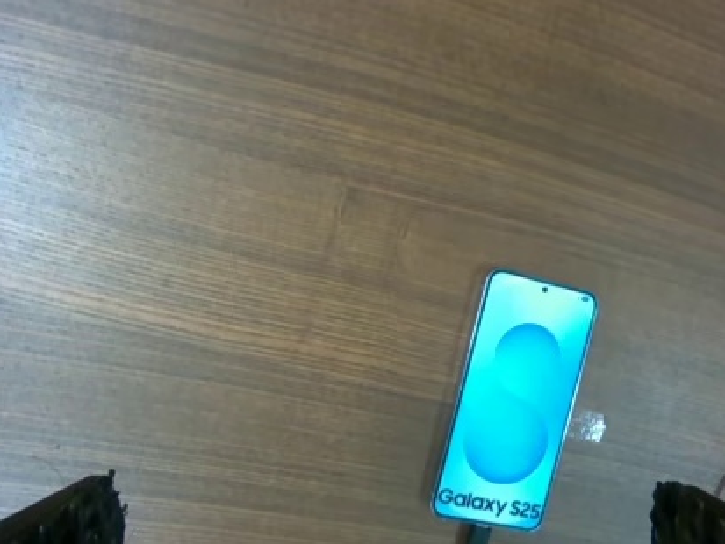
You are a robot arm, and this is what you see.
How long would the phone at (x=534, y=320) be if I held it up to a ruler? Answer: Around 14.5 centimeters long.
Teleop here, how wide is the phone at (x=534, y=320) so I can set the jaws? Answer: Around 6.9 centimeters across.
